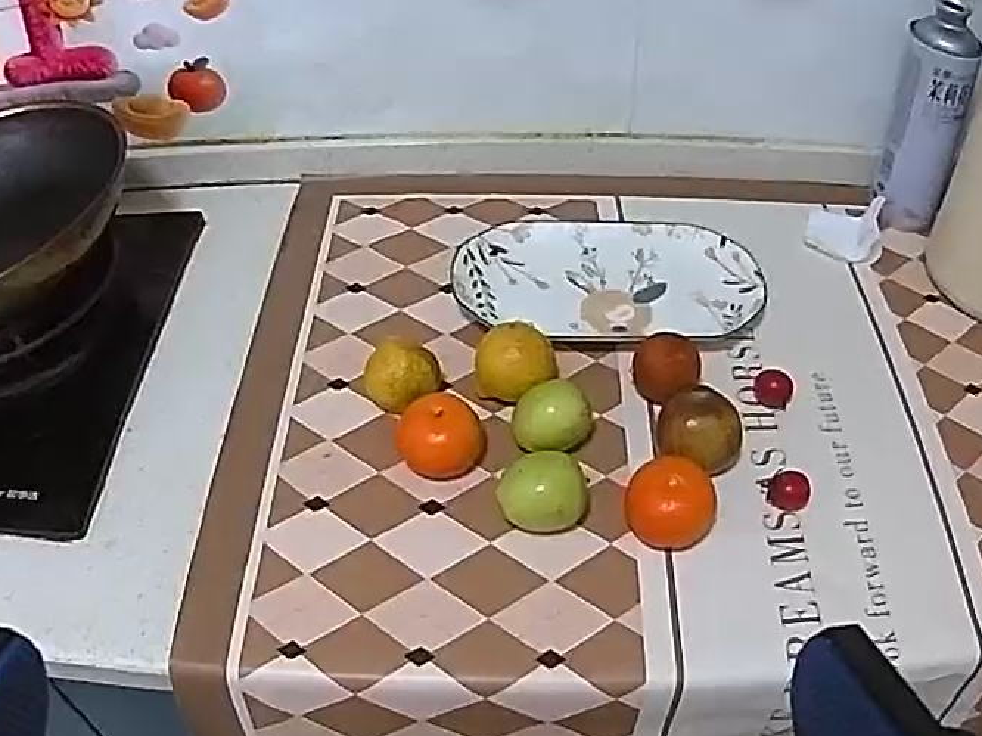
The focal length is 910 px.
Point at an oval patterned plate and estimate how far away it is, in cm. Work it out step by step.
Pixel: (568, 278)
Edge pixels: (451, 280), (764, 284)
Span in pixels = √((764 - 451)² + (284 - 280)²) = 313 px
Actual span ≈ 28.3 cm
Distance from the camera = focal length × actual span / span in pixels = 910 × 28.3 / 313 = 82.3 cm
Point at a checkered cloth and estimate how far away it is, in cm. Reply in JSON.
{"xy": [428, 664], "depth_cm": 55.9}
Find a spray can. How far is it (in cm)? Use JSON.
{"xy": [944, 52], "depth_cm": 71.4}
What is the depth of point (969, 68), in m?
0.71
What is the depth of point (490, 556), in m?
0.61
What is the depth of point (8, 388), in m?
0.74
